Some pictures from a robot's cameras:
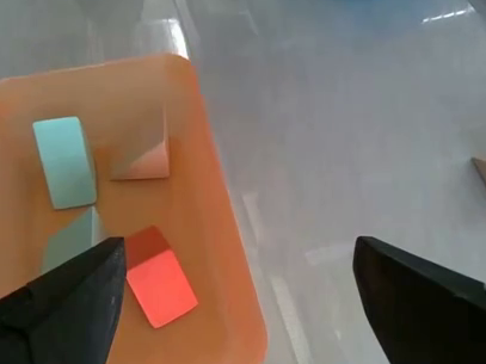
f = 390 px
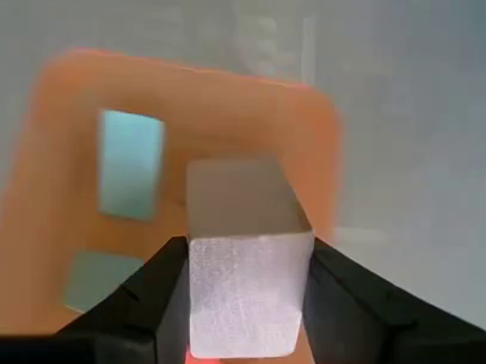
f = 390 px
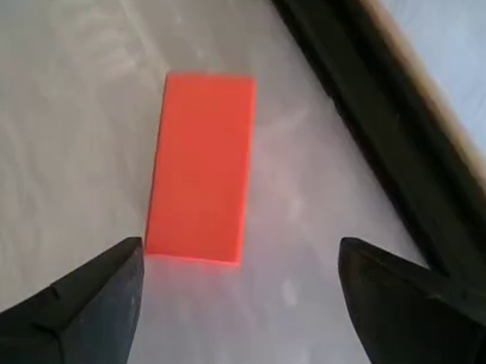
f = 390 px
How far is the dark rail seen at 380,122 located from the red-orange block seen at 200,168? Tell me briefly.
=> Somewhere around 5.9 cm.
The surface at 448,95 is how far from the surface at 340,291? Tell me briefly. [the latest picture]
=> Around 7.3 cm.
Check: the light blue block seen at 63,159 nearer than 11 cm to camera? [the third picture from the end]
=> nope
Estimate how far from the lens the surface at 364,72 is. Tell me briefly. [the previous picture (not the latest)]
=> 25.4 cm, roughly.
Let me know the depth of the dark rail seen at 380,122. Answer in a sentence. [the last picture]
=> It's 12.9 cm away.
